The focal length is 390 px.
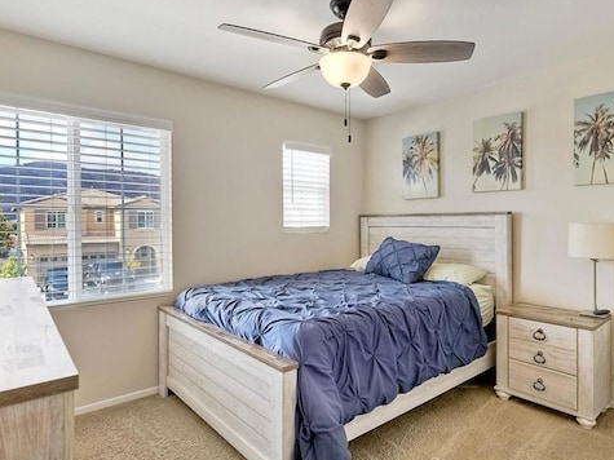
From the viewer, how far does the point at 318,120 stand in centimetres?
405

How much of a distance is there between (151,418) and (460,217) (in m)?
2.89

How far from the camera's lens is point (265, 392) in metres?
1.93

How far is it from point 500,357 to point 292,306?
5.46 ft

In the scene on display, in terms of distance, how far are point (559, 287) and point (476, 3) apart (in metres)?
2.11

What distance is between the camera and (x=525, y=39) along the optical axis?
245cm

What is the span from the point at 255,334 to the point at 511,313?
6.16ft

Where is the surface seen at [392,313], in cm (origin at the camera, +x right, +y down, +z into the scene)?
(51, 50, 232)

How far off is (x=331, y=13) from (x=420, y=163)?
79.1 inches

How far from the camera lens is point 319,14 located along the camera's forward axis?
2.20 meters

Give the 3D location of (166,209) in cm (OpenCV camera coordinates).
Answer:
(-108, -16, 311)

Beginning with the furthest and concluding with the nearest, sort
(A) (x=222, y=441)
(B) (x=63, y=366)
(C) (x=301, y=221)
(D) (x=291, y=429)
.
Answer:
(C) (x=301, y=221), (A) (x=222, y=441), (D) (x=291, y=429), (B) (x=63, y=366)

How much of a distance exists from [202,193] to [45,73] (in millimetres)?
1265

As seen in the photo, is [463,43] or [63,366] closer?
[63,366]

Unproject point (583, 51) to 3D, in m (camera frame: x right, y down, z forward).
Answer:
(1.90, -1.23, 2.59)

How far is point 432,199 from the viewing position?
3.79m

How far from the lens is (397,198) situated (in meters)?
4.14

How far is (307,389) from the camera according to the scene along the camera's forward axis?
1797 mm

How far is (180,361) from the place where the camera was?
2.80 metres

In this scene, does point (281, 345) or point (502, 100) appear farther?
point (502, 100)

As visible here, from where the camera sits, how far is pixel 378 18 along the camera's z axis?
66.1 inches

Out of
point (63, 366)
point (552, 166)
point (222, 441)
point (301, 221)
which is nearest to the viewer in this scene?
point (63, 366)
